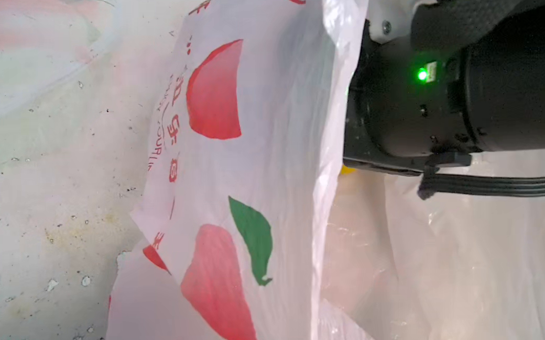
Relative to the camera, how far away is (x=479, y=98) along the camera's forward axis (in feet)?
0.421

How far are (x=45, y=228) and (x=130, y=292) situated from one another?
85mm

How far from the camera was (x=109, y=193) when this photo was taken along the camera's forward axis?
1.056 ft

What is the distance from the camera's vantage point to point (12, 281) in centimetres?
28.0

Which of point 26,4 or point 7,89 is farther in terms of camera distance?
point 26,4

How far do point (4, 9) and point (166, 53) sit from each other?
149 mm

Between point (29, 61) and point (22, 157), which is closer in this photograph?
point (22, 157)

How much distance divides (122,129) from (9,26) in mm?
147

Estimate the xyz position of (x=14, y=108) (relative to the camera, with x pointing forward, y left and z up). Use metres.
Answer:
(0.351, 0.224, 0.047)

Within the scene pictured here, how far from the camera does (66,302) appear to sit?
0.276 metres

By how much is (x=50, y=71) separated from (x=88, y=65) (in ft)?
0.104

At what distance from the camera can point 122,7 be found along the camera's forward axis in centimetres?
42.5

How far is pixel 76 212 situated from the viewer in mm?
311

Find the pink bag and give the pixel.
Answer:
(233, 226)

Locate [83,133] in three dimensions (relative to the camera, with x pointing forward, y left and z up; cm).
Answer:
(34.7, 16.7, 2.7)

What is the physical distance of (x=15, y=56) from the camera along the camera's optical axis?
0.376m

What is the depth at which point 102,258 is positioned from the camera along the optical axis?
294 millimetres

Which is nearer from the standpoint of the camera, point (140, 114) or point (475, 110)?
point (475, 110)
